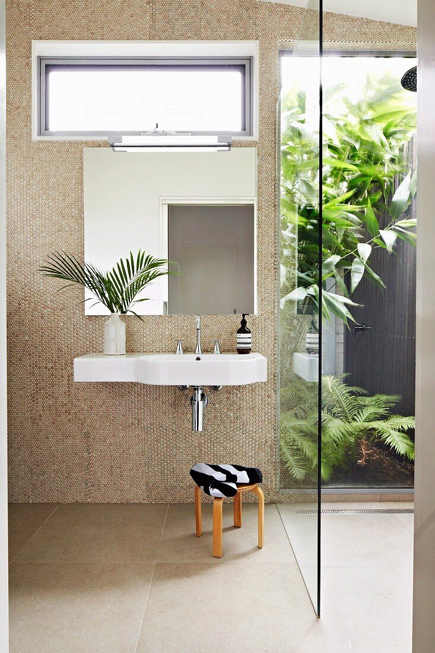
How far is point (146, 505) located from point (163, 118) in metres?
2.32

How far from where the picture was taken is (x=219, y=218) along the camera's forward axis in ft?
9.59

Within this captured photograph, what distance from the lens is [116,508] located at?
288 cm

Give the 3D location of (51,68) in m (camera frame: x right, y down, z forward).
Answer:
(-1.00, -1.56, 3.04)

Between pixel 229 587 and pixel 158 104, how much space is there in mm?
2659

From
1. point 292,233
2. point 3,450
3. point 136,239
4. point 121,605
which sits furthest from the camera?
point 136,239

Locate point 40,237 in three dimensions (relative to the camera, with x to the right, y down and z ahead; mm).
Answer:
(-1035, -523, 2930)

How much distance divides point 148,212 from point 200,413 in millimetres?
1197

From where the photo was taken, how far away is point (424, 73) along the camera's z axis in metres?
0.98

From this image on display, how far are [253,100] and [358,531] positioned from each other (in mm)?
2491

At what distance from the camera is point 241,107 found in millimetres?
3047

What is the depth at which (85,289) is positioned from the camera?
293cm

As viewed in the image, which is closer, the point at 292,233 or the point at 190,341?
the point at 292,233

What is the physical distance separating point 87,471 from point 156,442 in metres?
0.44

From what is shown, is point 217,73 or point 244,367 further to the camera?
point 217,73

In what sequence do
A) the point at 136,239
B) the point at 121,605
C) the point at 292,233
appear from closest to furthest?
the point at 121,605
the point at 292,233
the point at 136,239

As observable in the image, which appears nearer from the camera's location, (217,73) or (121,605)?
(121,605)

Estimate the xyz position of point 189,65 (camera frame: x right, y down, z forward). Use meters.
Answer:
(-0.17, -1.59, 3.05)

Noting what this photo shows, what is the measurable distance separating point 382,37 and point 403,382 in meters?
2.02

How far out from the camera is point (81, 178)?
2.92 m

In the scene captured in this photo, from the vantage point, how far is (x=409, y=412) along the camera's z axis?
3.06 metres

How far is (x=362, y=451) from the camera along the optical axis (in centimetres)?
310

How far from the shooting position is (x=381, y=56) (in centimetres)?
297
